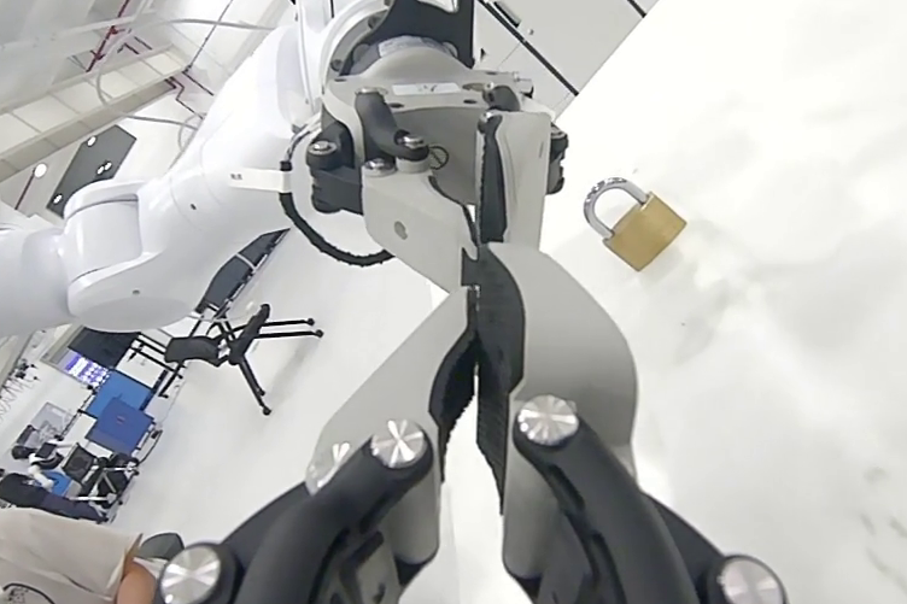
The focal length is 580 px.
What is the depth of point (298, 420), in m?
3.151
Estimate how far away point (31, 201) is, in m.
5.903
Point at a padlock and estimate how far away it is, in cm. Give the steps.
Position in the image: (639, 222)
Edge pixels: (604, 243), (653, 194)
Span in the image = sqrt((653 - 604)**2 + (243 - 194)**2) = 69 px
True span ~ 4.2 cm
Distance from the camera = focal length * true span / span in the image = 580 * 4.2 / 69 = 35.3 cm
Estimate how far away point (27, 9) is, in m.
5.116
